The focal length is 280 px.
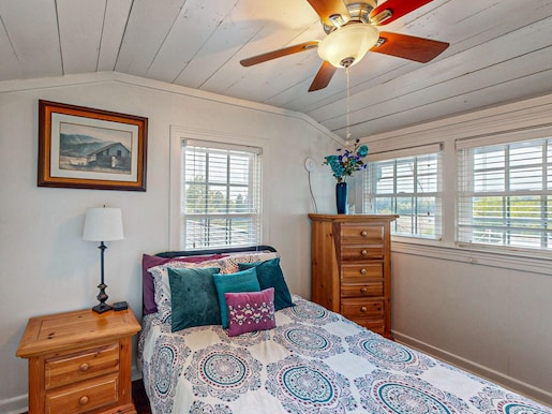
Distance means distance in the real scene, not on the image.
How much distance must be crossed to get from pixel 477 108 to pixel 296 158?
1624 millimetres

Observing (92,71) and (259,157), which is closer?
(92,71)

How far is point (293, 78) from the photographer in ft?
7.53

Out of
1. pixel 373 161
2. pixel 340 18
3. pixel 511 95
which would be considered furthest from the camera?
pixel 373 161

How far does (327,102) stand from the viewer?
2.84m

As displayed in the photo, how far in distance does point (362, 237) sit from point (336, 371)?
150 cm

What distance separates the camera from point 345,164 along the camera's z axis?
9.59 feet

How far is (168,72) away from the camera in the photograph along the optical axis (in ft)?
6.96

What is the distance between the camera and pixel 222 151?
8.69ft

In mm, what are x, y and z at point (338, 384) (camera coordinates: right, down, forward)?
(279, 818, 1346)

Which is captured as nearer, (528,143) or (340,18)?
(340,18)

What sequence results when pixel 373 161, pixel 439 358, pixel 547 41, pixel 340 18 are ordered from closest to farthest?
pixel 340 18 → pixel 547 41 → pixel 439 358 → pixel 373 161

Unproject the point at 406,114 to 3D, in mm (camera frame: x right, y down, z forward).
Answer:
(1233, -890, 2799)

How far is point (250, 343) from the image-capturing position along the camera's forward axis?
1689 millimetres

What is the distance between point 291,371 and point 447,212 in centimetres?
218

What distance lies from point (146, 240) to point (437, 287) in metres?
2.69

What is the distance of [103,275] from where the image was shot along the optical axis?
2.01 metres

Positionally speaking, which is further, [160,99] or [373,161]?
[373,161]

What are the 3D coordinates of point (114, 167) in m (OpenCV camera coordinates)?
(-1.26, -0.31, 2.11)

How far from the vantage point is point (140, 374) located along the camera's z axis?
2230mm

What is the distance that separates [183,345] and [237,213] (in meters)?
1.35

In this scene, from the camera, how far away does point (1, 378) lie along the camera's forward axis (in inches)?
70.2

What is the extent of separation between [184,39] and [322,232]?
2.07 metres
